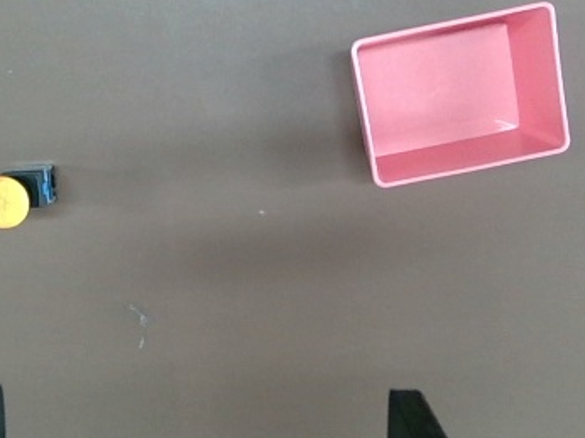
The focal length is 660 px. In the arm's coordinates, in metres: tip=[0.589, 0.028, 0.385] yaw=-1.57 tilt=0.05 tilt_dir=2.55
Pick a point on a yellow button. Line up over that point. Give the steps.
Yellow button: pixel (2, 203)
Spot straight below the gripper: (240, 167)
Offset right in the image ≈ -0.171 m
Offset up in the image ≈ -0.012 m
Image right, in the arm's axes = (cos(yaw), sin(yaw)) = (cos(-1.57), sin(-1.57)) = (0.001, -1.000)
Image up, in the arm's axes = (-sin(yaw), cos(yaw)) = (1.000, 0.001)
Move = offset right · image right + offset up · image up = -0.171 · (0.001, -1.000) + (-0.012) · (1.000, 0.001) = (-0.012, 0.171) m
Goal = tip + move = (0.589, 0.028) + (-0.012, 0.171) = (0.577, 0.199) m
Length of the move = √((-0.012)² + 0.171²) = 0.171 m
Lined up before the move (within 0.02 m)? 0.171 ≥ 0.02, so no
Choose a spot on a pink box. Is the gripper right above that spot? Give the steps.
Pink box: pixel (462, 97)
Spot straight below the gripper: (240, 167)
Offset right in the image ≈ 0.182 m
Offset up in the image ≈ 0.057 m
Image right, in the arm's axes = (cos(yaw), sin(yaw)) = (cos(-1.57), sin(-1.57)) = (0.001, -1.000)
Image up, in the arm's axes = (-sin(yaw), cos(yaw)) = (1.000, 0.001)
Move = offset right · image right + offset up · image up = 0.182 · (0.001, -1.000) + 0.057 · (1.000, 0.001) = (0.057, -0.182) m
Goal = tip + move = (0.589, 0.028) + (0.057, -0.182) = (0.646, -0.154) m
Length of the move = √(0.057² + (-0.182)²) = 0.191 m
Lined up (within 0.02 m)? 0.191 ≥ 0.02, so no
